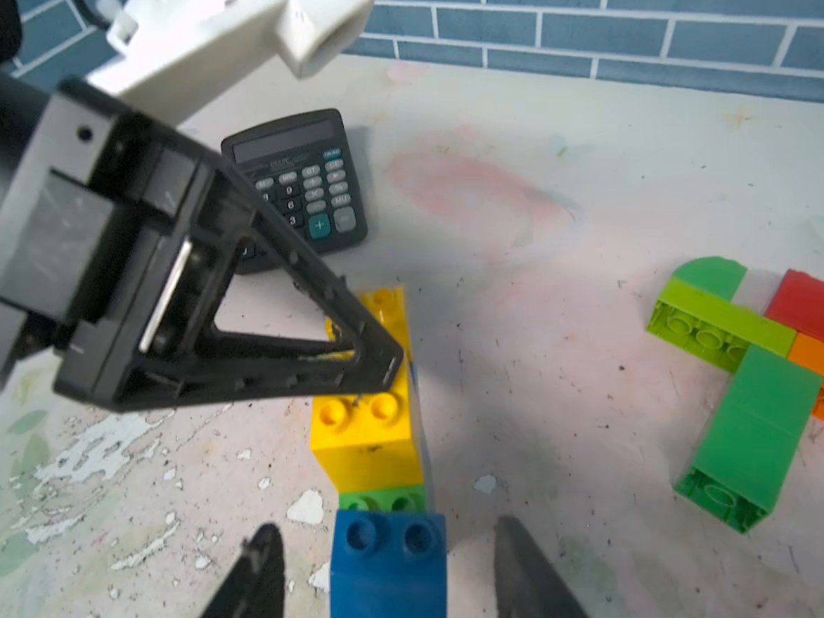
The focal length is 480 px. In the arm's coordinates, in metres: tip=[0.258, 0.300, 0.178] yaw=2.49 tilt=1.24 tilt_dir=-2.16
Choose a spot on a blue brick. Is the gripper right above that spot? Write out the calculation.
Blue brick: pixel (387, 597)
Where the gripper would land: (410, 594)
Error right in the image ≈ -0.006 m
Error up in the image ≈ 0.000 m
Image right, in the arm's axes = (cos(yaw), sin(yaw)) = (cos(2.49), sin(2.49)) = (-0.795, 0.606)
Image up, in the arm's axes = (-sin(yaw), cos(yaw)) = (-0.606, -0.795)
Move = error right × image right + error up × image up = -0.006 × (-0.795, 0.606) + 0.000 × (-0.606, -0.795) = (0.005, -0.004) m
New position = tip + move = (0.258, 0.300) + (0.005, -0.004) = (0.263, 0.296) m
Length of the move = √(0.005² + (-0.004)²) = 0.006 m
Lined up (within 0.02 m)? 0.006 < 0.02, so yes
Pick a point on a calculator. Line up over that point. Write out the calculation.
Calculator: pixel (301, 181)
Where the gripper would land: (410, 594)
Error right in the image ≈ -0.099 m
Error up in the image ≈ 0.322 m
Image right, in the arm's axes = (cos(yaw), sin(yaw)) = (cos(2.49), sin(2.49)) = (-0.795, 0.606)
Image up, in the arm's axes = (-sin(yaw), cos(yaw)) = (-0.606, -0.795)
Move = error right × image right + error up × image up = -0.099 × (-0.795, 0.606) + 0.322 × (-0.606, -0.795) = (-0.116, -0.316) m
New position = tip + move = (0.258, 0.300) + (-0.116, -0.316) = (0.142, -0.016) m
Length of the move = √((-0.116)² + (-0.316)²) = 0.337 m
Lined up before moving (within 0.02 m)? 0.337 ≥ 0.02, so no
